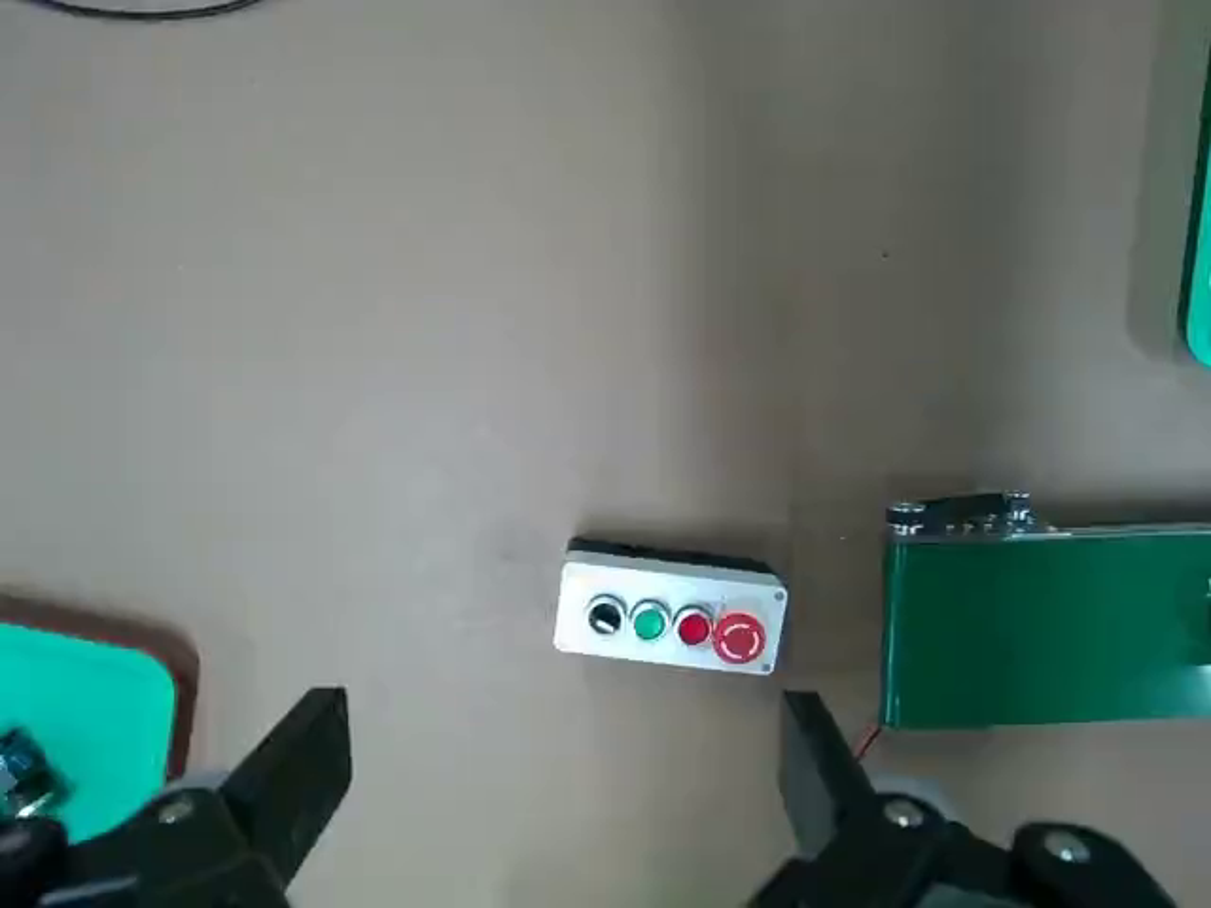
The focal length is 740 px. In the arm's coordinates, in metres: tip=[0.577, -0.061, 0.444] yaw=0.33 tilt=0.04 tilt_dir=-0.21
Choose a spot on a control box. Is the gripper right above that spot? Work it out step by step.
Control box: pixel (636, 604)
Going straight down, the gripper lands at: (590, 447)
Offset right in the picture: about 0.034 m
Offset up in the picture: about -0.111 m
Picture right, in the arm's axes = (cos(yaw), sin(yaw)) = (cos(0.33), sin(0.33)) = (0.946, 0.324)
Picture up, in the arm's axes = (-sin(yaw), cos(yaw)) = (-0.324, 0.946)
Move = offset right * picture right + offset up * picture up = 0.034 * (0.946, 0.324) + (-0.111) * (-0.324, 0.946) = (0.068, -0.094) m
Target = tip + move = (0.577, -0.061) + (0.068, -0.094) = (0.645, -0.155) m
Distance to move = sqrt(0.068^2 + (-0.094)^2) = 0.116 m
Lined up (within 0.02 m)? 0.116 >= 0.02, so no
